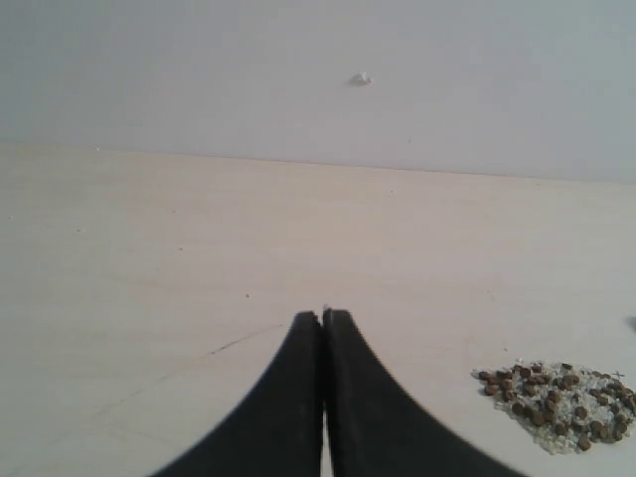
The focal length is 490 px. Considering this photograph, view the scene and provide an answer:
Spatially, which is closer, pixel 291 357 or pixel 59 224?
pixel 291 357

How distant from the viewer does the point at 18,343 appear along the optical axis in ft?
1.182

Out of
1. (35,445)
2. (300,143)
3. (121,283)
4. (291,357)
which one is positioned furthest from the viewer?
(300,143)

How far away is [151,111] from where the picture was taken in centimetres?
63.6

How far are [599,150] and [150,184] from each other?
0.639m

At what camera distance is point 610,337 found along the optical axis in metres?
0.441

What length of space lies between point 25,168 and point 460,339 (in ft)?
1.724

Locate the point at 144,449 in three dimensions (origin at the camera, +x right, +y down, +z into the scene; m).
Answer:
(-0.105, 0.142, 0.301)

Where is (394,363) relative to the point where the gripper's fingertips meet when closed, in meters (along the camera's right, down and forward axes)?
(0.059, 0.083, 0.264)

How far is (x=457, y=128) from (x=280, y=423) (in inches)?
26.41

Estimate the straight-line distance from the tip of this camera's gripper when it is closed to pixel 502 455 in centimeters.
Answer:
26.8

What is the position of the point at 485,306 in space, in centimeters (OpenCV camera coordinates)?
(15.8, 8.4, 45.9)

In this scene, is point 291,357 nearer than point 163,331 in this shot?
Yes

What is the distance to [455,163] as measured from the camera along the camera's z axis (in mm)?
723

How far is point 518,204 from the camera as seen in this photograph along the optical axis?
658 mm

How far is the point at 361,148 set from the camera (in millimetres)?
695

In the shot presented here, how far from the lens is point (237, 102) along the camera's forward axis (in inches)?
25.23

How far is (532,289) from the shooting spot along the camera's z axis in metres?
0.491

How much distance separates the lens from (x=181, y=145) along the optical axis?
66.6 centimetres

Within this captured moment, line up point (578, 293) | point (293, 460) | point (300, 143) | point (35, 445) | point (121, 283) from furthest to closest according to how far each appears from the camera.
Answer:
point (300, 143)
point (578, 293)
point (121, 283)
point (35, 445)
point (293, 460)

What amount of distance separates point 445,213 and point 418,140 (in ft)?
0.441

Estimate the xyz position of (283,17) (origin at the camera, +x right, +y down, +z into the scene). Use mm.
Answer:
(-39, -238, 588)

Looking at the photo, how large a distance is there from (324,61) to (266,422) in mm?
595

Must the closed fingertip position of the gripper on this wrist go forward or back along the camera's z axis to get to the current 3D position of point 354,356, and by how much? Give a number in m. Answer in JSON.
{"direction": "back", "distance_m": 0.027}

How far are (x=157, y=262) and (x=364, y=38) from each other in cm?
36.9

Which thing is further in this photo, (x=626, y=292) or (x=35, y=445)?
(x=626, y=292)

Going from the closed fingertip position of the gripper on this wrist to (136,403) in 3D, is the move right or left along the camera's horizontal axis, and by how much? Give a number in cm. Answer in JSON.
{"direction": "left", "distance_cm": 12.1}
